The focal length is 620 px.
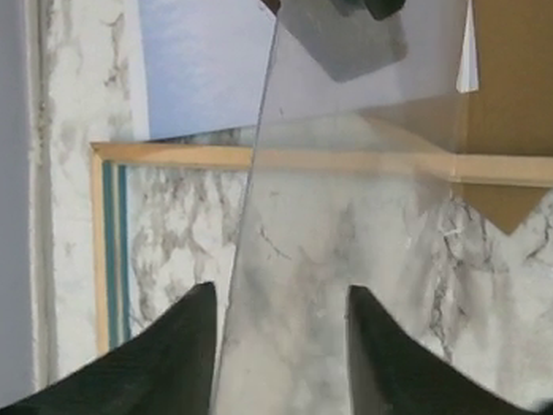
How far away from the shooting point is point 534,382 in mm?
408

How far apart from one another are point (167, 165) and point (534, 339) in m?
0.322

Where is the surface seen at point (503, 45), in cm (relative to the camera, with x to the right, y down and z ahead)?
(14.7, -10.6, 39.7)

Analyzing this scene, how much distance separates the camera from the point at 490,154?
0.408 meters

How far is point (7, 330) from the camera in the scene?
0.650m

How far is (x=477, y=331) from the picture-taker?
42.5 cm

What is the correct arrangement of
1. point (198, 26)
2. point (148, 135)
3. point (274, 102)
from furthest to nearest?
point (148, 135) → point (198, 26) → point (274, 102)

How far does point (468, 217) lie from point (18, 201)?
0.459 metres

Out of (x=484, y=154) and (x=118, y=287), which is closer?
(x=484, y=154)

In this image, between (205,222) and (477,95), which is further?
(205,222)

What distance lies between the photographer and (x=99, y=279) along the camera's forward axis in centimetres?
58.3

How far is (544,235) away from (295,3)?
0.326m

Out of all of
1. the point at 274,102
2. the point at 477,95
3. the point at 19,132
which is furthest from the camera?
the point at 19,132

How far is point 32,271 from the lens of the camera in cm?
66.3

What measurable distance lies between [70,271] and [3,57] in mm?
221

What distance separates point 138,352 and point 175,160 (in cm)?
42.7

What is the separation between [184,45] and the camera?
20.79 inches

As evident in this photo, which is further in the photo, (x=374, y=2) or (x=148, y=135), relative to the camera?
(x=148, y=135)

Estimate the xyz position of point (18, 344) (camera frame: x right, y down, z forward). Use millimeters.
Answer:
(-271, 144, 662)

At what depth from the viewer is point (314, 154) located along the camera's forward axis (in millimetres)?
153

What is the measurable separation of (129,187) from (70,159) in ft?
0.262

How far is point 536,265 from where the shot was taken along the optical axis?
402 mm

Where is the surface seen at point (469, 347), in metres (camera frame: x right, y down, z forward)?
(0.137, 0.099, 0.430)
